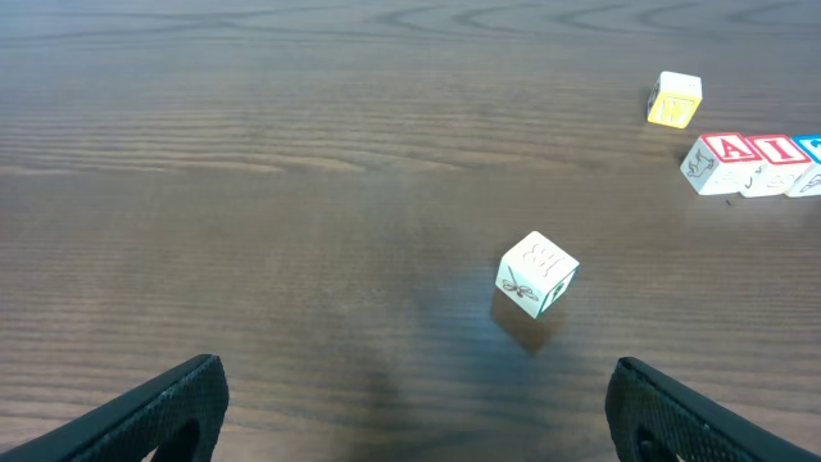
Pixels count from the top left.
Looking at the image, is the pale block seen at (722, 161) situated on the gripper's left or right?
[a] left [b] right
b
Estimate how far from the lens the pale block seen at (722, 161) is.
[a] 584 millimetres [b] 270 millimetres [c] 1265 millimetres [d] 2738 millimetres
b
